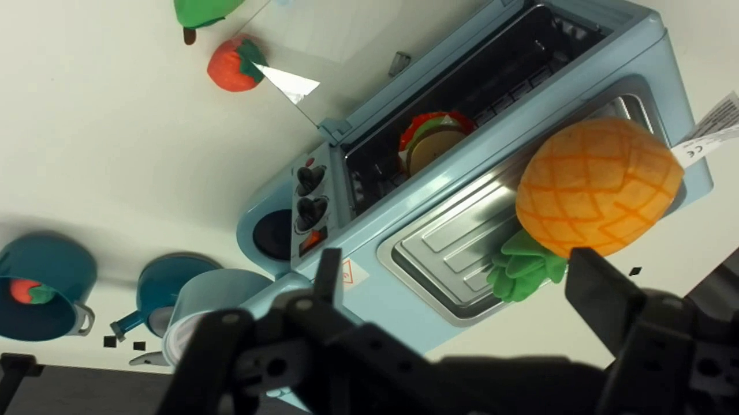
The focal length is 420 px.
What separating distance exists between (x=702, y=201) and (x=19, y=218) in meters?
0.96

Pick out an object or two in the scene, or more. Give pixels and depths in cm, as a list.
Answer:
- metal tray (462, 253): 35.6 cm

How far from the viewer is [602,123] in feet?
0.86

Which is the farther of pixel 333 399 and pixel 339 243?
pixel 339 243

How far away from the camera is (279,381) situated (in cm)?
11.5

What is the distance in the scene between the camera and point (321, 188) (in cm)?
41.1

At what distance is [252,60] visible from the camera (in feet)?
1.34

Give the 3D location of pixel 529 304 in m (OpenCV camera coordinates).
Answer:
(0.281, 0.171, 0.750)

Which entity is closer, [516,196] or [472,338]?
[516,196]

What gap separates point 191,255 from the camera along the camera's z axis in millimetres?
586

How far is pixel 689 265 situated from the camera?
755 millimetres

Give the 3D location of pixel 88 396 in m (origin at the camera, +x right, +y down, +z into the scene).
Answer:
(-0.765, 0.511, 1.150)

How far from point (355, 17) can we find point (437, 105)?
0.400 ft

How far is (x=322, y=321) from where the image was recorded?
108 millimetres

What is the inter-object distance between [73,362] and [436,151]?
2.308 ft

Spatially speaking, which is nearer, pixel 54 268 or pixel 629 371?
pixel 629 371

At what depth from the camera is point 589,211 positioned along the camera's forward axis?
25.4 cm

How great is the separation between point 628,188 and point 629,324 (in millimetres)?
149
